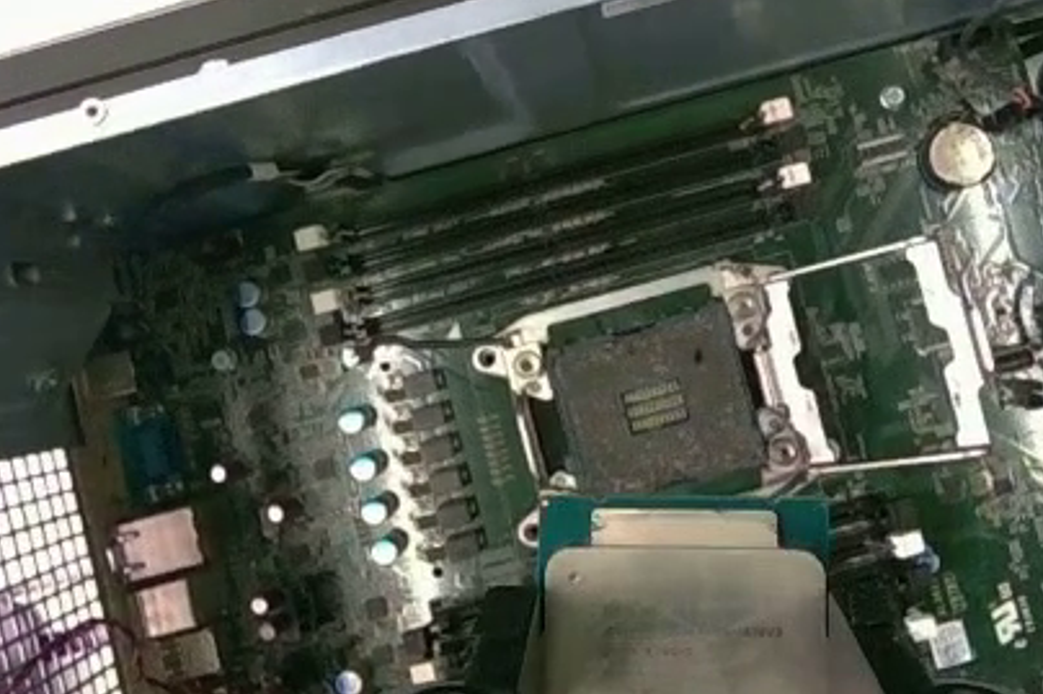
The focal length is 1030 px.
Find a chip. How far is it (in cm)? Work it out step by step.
Position in the image: (657, 403)
Edge pixels: (564, 425), (747, 382)
Span in pixels = √((747 - 564)² + (425 - 382)²) = 188 px
Physical span ≈ 5.8 cm
Depth = focal length × physical span / span in pixels = 1030 × 5.8 / 188 = 31.8 cm
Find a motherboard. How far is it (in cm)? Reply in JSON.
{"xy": [804, 282], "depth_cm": 32.4}
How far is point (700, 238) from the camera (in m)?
0.323
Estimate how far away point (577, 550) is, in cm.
15.6
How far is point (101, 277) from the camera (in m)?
0.280
